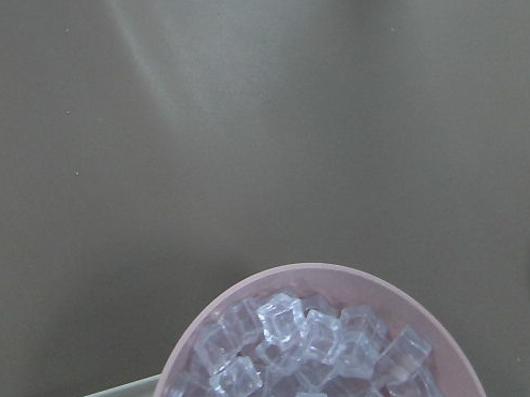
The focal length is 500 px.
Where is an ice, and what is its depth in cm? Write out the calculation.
Position in the image: (280, 315)
Edges: (275, 295), (290, 343)
Span in the image = √((290 − 275)² + (343 − 295)²) = 50 px
Actual span ≈ 3.2 cm
Distance = focal length × actual span ÷ span in the image = 500 × 3.2 ÷ 50 = 32.0 cm
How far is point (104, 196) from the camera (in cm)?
40.6
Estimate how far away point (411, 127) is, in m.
0.479
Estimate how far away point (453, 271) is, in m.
0.425
